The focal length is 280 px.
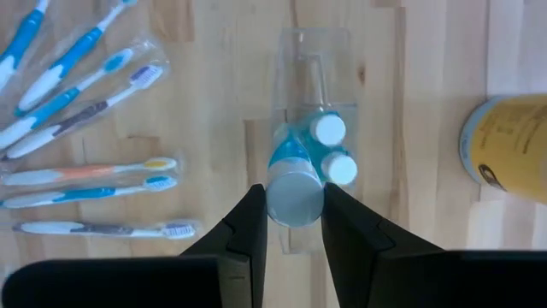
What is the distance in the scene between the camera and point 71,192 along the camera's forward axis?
292 millimetres

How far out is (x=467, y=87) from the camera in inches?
12.27

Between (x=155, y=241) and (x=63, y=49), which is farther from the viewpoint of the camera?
(x=155, y=241)

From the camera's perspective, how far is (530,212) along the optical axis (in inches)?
13.92

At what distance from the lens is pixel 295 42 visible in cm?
28.5

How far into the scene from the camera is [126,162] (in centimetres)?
29.5

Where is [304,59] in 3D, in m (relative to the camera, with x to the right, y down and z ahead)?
(0.034, -0.096, 0.290)

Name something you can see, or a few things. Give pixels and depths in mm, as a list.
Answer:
- held tube (294, 195): 102 mm
- holder (314, 94): 298 mm
- jar (506, 158): 263 mm

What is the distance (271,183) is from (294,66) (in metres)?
0.21

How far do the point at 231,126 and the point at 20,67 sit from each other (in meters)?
0.21

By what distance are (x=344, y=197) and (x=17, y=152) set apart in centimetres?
33.5

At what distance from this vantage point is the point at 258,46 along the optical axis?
0.28m

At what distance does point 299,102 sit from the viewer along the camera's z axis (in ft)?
0.98

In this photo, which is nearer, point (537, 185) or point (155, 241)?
point (537, 185)

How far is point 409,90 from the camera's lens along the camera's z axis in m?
0.31

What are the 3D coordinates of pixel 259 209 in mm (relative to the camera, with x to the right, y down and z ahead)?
(-4, 17, 81)

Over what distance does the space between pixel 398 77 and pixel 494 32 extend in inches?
4.57

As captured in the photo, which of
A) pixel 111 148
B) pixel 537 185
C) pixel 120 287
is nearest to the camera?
pixel 120 287
